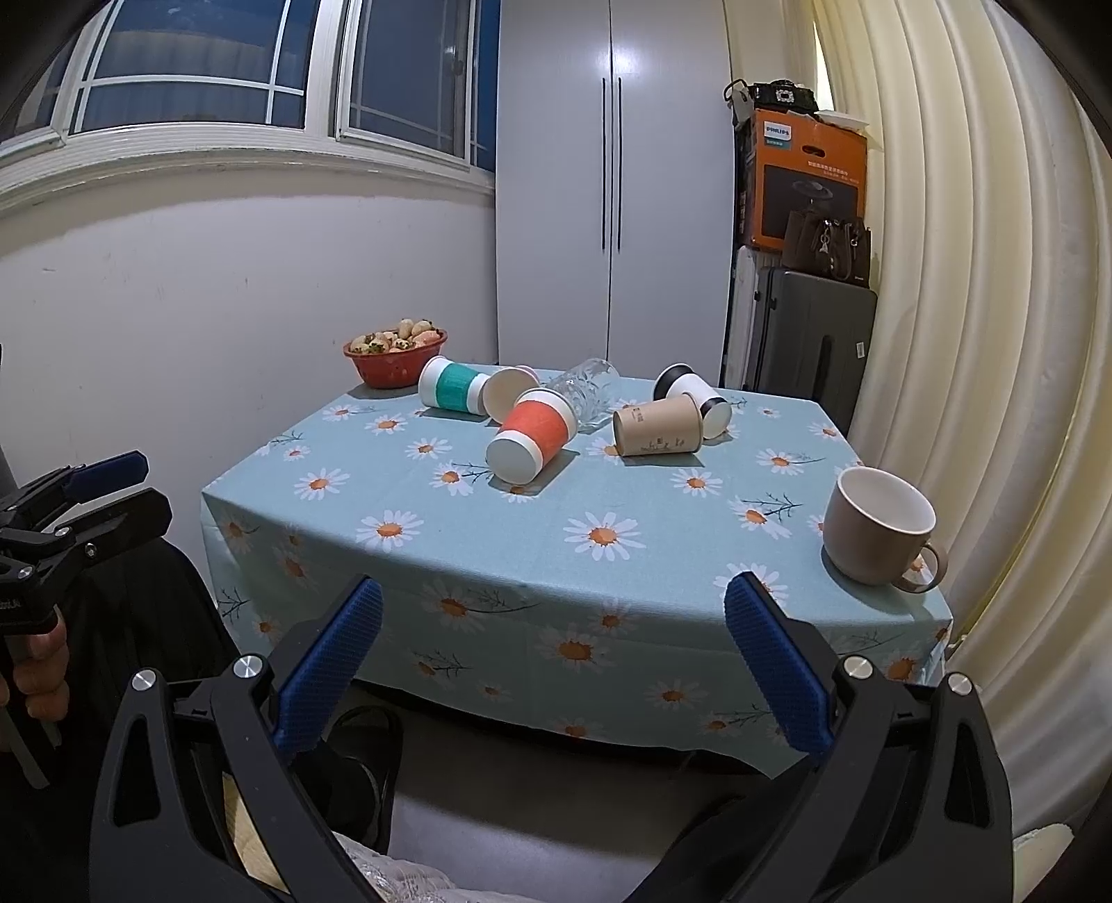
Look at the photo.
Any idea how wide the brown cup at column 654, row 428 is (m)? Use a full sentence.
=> The width of the brown cup at column 654, row 428 is 0.06 m.
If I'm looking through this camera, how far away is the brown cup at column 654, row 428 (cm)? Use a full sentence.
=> The brown cup at column 654, row 428 sits 44 cm from the camera.
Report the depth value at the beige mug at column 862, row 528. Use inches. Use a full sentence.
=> Relative to the camera, the beige mug at column 862, row 528 sits at a depth of 10 in.
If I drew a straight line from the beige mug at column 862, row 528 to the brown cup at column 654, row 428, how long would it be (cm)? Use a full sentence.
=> Taking depth into account, the beige mug at column 862, row 528 and the brown cup at column 654, row 428 are 24 cm apart.
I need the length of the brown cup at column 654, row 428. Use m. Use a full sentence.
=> The longest measurement of the brown cup at column 654, row 428 is around 0.10 m.
